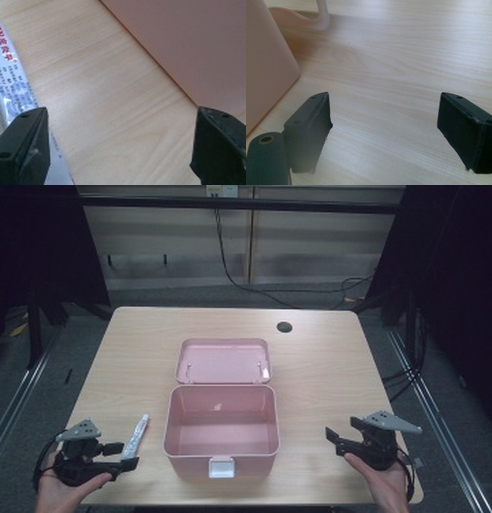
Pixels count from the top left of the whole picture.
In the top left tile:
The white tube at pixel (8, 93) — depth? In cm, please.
14.1 cm.
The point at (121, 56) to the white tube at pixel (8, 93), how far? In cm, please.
8.7 cm.
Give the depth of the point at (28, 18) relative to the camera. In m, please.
0.189 m.
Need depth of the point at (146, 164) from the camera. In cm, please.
16.8 cm.
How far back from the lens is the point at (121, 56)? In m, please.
0.200 m.
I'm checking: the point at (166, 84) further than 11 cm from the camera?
Yes.
